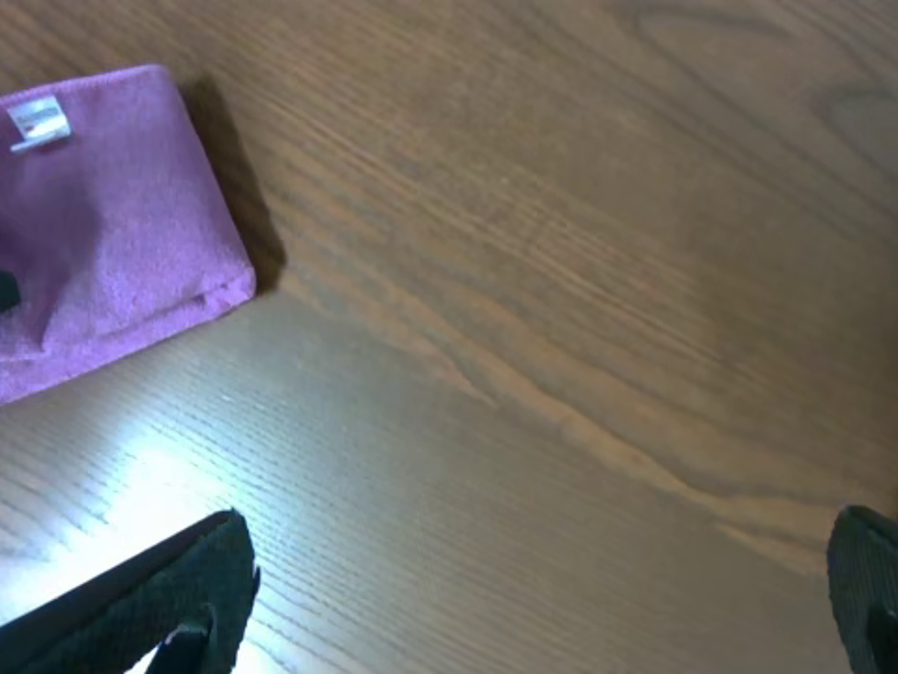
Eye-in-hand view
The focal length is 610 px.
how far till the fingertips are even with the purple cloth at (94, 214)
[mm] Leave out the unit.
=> 217
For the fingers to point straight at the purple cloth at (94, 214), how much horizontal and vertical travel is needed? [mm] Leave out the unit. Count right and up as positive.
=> -214, +3
